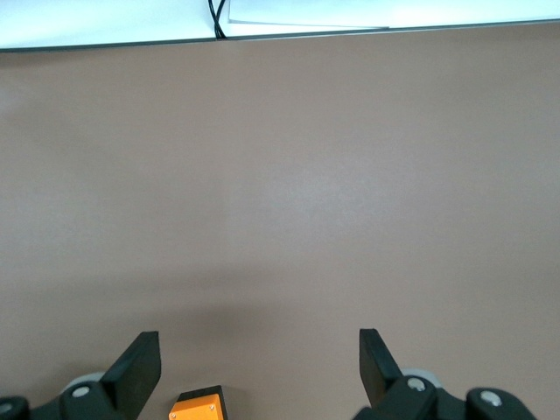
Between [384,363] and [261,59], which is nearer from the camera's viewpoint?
[384,363]

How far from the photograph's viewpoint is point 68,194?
577 millimetres

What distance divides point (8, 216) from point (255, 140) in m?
0.441

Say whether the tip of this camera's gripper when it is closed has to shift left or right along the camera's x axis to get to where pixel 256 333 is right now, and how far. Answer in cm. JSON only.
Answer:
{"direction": "left", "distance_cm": 3.2}

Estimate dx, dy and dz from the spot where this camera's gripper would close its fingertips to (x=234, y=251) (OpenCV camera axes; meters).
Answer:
(-0.071, 0.009, 0.415)

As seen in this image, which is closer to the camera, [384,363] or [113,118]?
[384,363]

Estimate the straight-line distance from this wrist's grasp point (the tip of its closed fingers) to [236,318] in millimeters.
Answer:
433

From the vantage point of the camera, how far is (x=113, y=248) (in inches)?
22.63

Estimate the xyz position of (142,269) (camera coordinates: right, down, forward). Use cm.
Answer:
(-23.8, 9.8, 57.4)

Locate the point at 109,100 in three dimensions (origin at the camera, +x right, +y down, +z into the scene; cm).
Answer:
(-30.1, -19.4, 58.7)

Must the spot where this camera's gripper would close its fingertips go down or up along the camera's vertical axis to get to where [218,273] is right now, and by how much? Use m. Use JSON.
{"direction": "down", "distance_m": 0.046}

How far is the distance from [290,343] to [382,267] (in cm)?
20.4

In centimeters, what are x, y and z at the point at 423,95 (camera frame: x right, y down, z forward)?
(25.0, -20.5, 59.6)

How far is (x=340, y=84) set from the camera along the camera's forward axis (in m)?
0.595

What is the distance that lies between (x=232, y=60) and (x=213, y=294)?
40.8 cm

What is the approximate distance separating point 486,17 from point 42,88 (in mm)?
793

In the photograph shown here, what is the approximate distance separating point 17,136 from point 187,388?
1.712 feet

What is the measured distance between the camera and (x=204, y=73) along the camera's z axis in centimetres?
59.2

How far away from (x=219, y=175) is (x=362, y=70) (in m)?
0.314

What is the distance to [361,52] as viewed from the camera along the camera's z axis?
59.8 centimetres

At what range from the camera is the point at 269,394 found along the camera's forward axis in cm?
56.9

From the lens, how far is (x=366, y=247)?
1.913ft

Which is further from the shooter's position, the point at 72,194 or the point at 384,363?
the point at 72,194

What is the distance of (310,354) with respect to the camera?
1.881ft

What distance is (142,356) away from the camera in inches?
5.11
